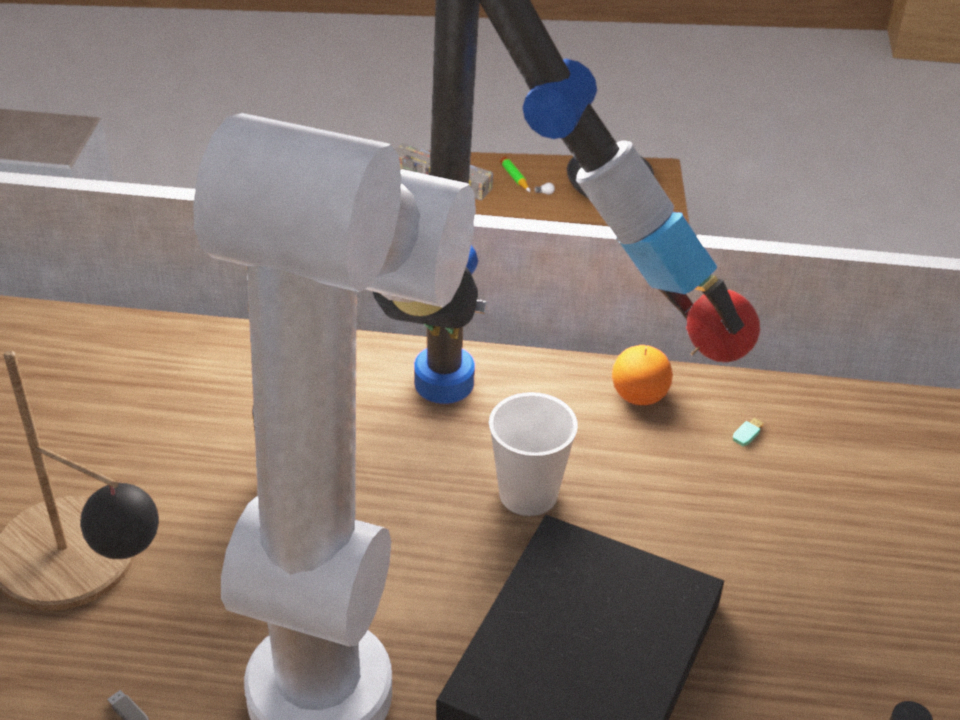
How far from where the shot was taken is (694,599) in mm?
1310

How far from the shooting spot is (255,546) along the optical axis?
1.10 metres

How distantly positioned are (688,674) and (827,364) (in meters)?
0.54

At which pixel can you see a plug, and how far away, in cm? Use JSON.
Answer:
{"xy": [747, 432], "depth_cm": 151.7}

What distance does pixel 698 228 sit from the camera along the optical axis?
314.8 centimetres

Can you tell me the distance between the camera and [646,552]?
1351mm

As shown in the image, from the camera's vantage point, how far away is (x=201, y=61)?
11.928ft

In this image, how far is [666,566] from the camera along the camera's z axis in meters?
1.34

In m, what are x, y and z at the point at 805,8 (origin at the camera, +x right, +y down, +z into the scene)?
(0.890, -0.961, 3.798)

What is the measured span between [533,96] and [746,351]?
325 mm

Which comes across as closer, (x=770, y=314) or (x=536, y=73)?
(x=536, y=73)

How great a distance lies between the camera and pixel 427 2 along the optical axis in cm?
381.0

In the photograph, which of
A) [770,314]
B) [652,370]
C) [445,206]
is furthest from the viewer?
[770,314]

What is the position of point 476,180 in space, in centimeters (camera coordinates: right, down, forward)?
(-0.6, -31.5, 243.5)

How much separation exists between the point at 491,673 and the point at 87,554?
0.42 m

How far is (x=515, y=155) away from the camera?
2561 millimetres

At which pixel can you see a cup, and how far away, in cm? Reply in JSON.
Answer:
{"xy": [531, 433], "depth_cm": 144.3}

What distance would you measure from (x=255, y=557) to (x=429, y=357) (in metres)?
0.47

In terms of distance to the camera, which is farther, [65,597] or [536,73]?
[65,597]
